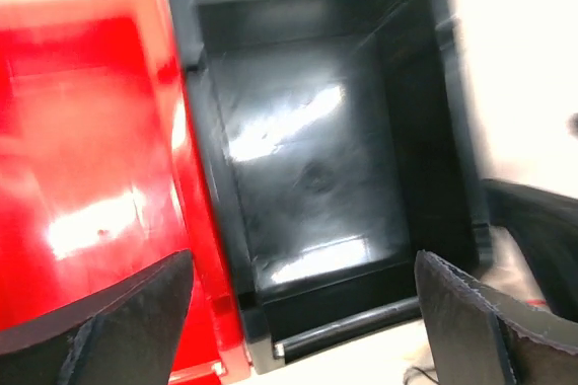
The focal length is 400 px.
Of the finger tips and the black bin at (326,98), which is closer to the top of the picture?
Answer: The black bin at (326,98) is nearer the top of the picture than the finger tips.
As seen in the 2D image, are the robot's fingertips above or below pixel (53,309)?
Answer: The robot's fingertips appear above pixel (53,309) in the 2D image.
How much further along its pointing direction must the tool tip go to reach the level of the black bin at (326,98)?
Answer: Something like 12.7cm.
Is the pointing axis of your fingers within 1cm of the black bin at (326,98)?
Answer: No
